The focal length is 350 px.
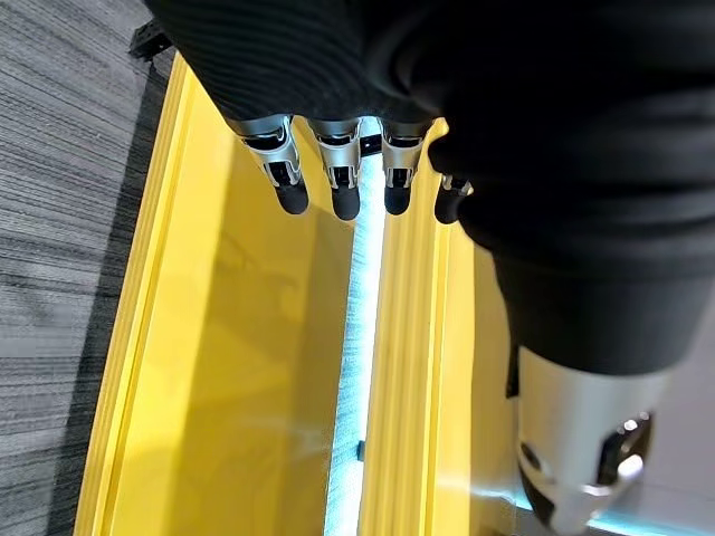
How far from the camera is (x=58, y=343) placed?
0.443 m

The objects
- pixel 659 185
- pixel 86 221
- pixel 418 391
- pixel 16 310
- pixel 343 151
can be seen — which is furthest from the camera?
pixel 86 221

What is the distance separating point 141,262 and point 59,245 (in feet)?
0.952

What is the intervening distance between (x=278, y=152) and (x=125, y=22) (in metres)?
0.678

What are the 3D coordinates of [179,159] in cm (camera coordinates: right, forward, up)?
(-16.0, 30.2, 11.1)

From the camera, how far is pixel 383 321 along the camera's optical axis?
22.1 cm

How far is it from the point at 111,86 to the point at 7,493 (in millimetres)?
556

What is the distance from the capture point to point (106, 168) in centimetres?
51.6

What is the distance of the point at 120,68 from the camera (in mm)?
546

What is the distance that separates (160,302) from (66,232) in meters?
0.310

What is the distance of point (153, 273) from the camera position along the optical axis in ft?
0.897

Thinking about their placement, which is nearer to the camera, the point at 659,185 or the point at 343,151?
the point at 659,185

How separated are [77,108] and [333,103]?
0.607 meters

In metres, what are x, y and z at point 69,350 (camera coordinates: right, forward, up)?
(-0.382, 0.453, -0.080)

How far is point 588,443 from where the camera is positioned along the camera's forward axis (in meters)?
0.068

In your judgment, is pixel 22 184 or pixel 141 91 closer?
pixel 22 184

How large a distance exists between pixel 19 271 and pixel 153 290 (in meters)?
0.290

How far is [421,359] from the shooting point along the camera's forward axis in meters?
0.202

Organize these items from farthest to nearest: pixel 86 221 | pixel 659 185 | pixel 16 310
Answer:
1. pixel 86 221
2. pixel 16 310
3. pixel 659 185

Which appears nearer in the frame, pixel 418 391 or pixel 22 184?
pixel 418 391

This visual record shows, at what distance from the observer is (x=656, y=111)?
0.042 meters

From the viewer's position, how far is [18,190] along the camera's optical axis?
1.396ft

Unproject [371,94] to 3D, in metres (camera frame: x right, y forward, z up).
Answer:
(0.001, 0.075, 0.041)
